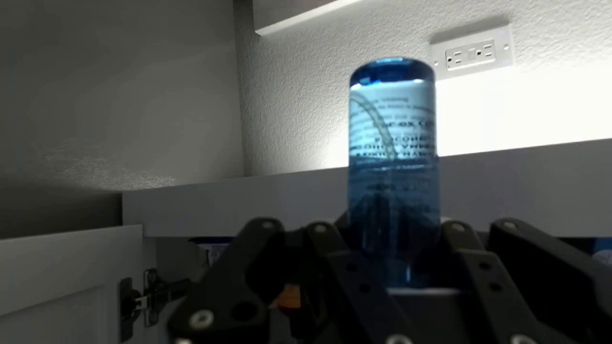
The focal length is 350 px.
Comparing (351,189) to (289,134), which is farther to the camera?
(289,134)

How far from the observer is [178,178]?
1.783ft

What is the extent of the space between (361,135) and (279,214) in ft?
0.65

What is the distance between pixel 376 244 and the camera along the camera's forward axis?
4.74 inches

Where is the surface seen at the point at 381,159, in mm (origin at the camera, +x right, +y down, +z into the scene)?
(26, -5, 127)

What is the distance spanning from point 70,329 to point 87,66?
1.001 feet

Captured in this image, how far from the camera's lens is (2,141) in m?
0.34

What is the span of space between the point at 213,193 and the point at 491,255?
0.994ft

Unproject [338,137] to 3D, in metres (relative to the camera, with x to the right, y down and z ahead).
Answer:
(0.053, -0.062, 0.628)

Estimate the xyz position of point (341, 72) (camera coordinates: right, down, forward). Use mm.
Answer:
(58, -180, 631)

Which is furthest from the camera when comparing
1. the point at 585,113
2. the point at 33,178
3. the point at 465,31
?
the point at 465,31

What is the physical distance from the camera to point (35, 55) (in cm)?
38.4

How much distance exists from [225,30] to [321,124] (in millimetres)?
279

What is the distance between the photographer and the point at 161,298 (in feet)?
1.39

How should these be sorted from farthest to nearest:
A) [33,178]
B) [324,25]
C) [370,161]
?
[324,25]
[33,178]
[370,161]

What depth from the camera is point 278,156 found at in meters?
0.69

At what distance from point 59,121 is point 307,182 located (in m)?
0.30

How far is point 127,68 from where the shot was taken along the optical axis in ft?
1.60

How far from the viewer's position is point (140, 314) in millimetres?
398

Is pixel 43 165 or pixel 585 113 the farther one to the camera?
pixel 585 113

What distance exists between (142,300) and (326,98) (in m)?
0.43

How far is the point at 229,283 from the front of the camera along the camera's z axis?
0.10 metres
